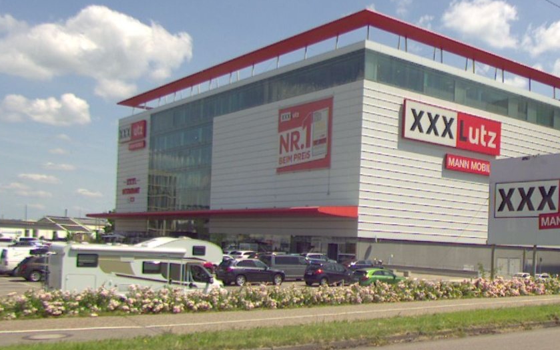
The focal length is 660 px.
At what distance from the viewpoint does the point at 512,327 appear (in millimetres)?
12548

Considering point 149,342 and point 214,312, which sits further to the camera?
point 214,312

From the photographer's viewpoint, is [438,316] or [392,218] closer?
[438,316]

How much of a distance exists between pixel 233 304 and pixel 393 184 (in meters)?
62.6

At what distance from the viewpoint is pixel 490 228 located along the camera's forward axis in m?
32.8

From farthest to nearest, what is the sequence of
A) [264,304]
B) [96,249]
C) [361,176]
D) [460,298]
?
[361,176], [96,249], [460,298], [264,304]

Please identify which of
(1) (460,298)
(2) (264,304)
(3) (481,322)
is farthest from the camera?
(1) (460,298)

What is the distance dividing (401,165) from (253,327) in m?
68.0

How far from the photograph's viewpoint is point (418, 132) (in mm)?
78219

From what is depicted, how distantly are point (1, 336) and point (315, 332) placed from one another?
5.00 m

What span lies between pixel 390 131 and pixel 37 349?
69.5 m

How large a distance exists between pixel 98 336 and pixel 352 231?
2524 inches

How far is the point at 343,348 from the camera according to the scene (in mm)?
10233

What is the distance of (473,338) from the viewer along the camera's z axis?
1115 cm

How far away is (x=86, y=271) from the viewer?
2606cm

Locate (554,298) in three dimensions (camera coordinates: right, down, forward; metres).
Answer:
(7.92, 3.38, 18.07)

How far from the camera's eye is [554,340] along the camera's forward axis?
10.6 metres

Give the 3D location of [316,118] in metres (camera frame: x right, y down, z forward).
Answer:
(4.66, -6.51, 81.09)

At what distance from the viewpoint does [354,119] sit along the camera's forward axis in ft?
247

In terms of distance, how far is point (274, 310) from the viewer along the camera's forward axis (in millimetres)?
14947

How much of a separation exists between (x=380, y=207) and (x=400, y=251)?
5.99m

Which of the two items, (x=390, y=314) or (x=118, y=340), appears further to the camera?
(x=390, y=314)

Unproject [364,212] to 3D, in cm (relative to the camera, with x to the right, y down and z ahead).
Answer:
(961, 404, 7372)
